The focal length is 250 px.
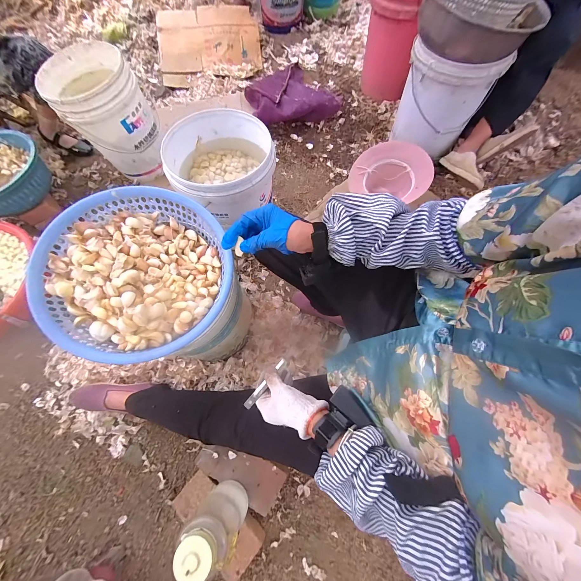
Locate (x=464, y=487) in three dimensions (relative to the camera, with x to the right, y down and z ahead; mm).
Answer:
(154, 174, 217)

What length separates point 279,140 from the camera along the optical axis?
118.0cm

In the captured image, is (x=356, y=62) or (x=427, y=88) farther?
(x=356, y=62)

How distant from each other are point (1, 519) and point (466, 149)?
1.991 metres

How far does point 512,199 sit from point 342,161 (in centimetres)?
97.5

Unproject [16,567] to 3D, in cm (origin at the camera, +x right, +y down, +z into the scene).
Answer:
(-70.8, 71.7, 63.4)

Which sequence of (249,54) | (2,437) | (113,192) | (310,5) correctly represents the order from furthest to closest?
(310,5) → (249,54) → (2,437) → (113,192)

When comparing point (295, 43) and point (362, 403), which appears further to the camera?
point (295, 43)

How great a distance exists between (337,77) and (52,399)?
1.940 m

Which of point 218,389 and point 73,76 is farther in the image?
point 73,76

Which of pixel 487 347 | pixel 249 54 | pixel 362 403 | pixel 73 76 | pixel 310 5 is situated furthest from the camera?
pixel 310 5

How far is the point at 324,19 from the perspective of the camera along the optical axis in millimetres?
1594

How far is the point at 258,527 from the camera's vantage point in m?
0.628

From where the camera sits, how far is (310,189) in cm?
105.3

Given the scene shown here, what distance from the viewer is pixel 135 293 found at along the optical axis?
0.463 m

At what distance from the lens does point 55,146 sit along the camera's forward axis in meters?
1.184

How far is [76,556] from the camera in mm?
641

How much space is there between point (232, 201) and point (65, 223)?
362mm

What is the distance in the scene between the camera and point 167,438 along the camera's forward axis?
73.7cm

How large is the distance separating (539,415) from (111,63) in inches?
58.89

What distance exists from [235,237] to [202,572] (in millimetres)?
552

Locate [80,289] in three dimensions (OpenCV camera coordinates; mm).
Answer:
(-393, -3, 460)

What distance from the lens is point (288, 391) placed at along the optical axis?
15.82 inches
